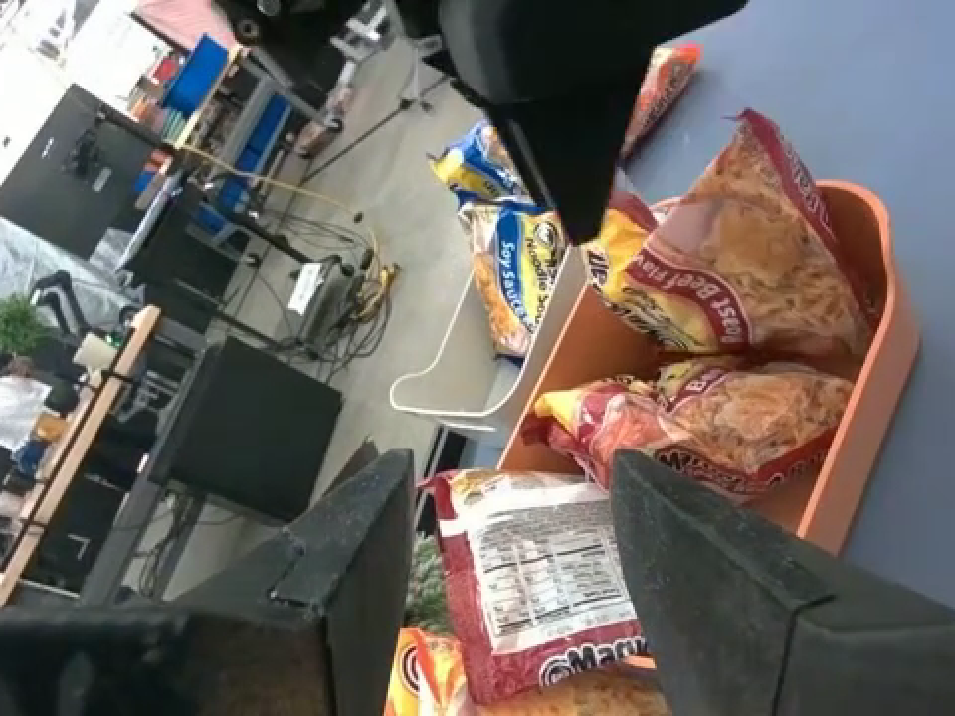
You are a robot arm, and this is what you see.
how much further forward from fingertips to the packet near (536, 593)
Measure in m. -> 0.106
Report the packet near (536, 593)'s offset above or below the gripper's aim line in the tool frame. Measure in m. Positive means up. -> -0.112
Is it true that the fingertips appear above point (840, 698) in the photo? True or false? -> true
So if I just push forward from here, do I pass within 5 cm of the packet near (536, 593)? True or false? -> false
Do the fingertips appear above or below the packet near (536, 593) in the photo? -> above
